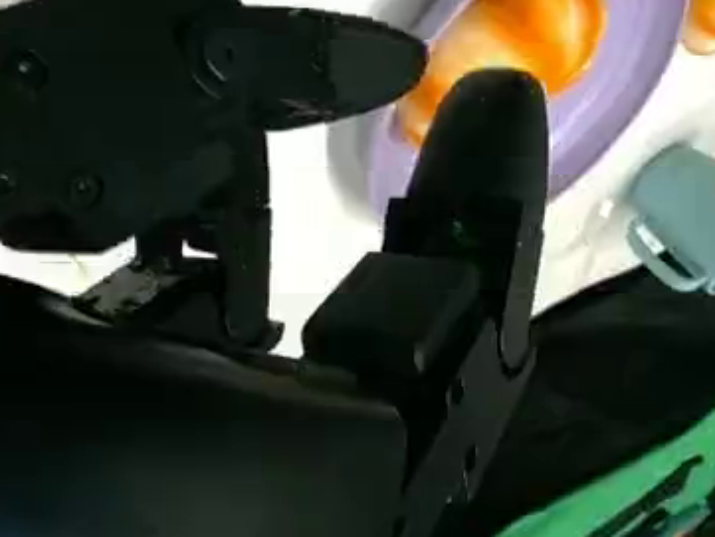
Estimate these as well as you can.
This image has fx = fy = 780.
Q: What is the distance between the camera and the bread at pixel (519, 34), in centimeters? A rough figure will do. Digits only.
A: 31
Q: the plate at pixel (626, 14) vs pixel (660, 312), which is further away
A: pixel (660, 312)
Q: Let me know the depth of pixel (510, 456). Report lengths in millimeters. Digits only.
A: 853
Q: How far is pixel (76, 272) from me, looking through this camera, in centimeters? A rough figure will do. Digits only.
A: 32
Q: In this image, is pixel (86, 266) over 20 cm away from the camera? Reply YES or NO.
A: YES
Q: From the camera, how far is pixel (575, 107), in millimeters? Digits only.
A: 427
